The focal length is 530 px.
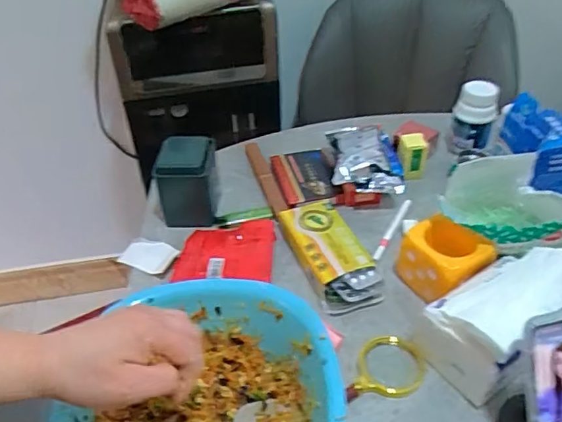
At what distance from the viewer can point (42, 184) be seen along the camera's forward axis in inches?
59.79

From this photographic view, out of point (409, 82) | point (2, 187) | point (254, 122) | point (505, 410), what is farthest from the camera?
point (2, 187)

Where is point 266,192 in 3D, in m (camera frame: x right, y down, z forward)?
(-0.024, -0.030, 0.850)

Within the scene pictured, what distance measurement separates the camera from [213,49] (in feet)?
3.154

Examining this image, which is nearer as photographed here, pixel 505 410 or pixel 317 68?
pixel 505 410

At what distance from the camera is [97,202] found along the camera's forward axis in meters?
1.506

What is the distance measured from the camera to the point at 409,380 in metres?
0.575

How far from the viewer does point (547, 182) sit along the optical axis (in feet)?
2.240

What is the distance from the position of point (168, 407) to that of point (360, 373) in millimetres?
207

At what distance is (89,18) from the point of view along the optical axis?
1020 mm

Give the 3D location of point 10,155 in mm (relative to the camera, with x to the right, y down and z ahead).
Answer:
(-780, -158, 1490)

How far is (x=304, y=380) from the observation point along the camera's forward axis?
1.723 ft

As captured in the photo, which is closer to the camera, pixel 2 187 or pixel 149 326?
pixel 149 326

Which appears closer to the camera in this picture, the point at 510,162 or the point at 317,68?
the point at 510,162

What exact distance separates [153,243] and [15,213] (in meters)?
1.031

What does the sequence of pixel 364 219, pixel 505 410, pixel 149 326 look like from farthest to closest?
pixel 364 219 → pixel 505 410 → pixel 149 326

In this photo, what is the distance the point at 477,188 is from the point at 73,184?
118.0cm

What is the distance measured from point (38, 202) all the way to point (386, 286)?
1.237 metres

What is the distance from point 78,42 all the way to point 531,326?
1.043m

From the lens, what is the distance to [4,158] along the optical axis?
149.5cm

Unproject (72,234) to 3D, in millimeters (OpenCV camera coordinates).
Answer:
(-632, 71, 1573)

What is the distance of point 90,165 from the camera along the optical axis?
56.65 inches

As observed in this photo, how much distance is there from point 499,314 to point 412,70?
0.890 m
